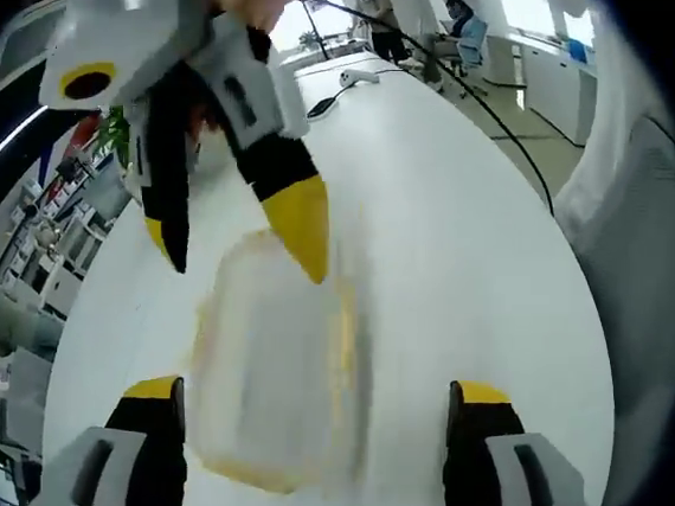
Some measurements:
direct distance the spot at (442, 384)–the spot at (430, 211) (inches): 6.9
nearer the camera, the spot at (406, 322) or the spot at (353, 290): spot at (406, 322)
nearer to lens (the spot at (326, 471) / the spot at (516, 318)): spot at (326, 471)
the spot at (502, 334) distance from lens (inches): 6.2
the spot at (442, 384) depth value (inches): 6.0
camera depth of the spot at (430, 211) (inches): 10.1
